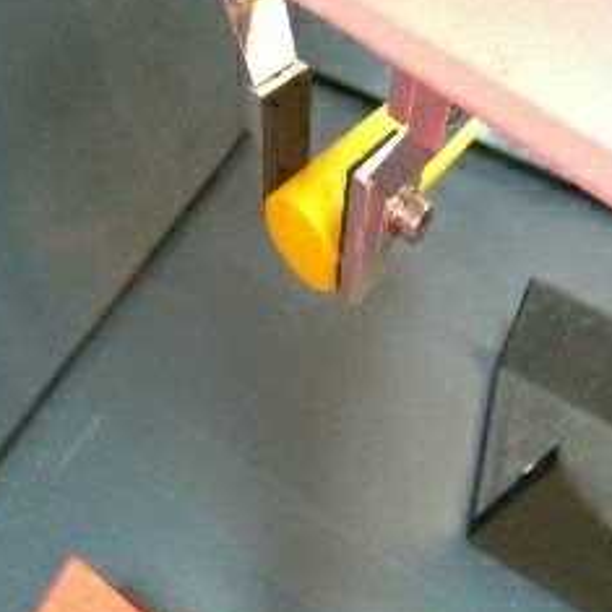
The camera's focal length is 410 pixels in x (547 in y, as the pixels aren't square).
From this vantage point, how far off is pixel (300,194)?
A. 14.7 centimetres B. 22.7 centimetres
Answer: A.
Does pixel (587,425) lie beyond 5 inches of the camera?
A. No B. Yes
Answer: B.
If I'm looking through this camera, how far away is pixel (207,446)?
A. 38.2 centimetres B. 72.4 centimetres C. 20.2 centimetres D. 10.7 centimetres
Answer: C.
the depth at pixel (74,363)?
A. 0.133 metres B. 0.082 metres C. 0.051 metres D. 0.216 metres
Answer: D.
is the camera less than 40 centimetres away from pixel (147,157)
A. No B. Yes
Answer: B.
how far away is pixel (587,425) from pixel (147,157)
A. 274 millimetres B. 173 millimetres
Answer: A.
